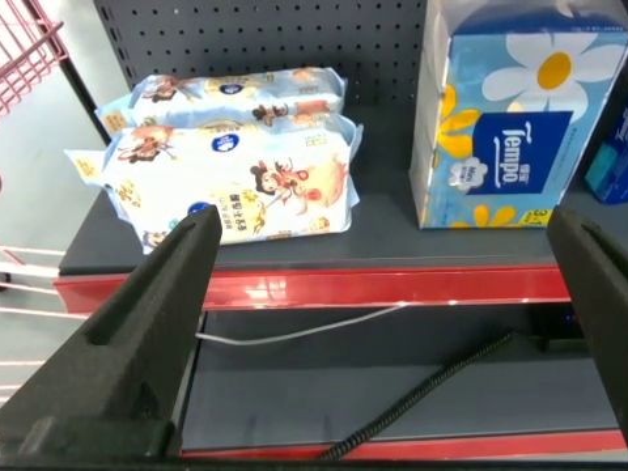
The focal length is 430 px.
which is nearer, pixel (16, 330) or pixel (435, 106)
Pixel (435, 106).
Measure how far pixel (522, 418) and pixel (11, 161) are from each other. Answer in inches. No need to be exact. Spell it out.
Sixty inches.
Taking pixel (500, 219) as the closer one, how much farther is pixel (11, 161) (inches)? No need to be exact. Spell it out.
Thirty-eight inches.
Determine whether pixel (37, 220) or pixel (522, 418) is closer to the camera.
Pixel (522, 418).
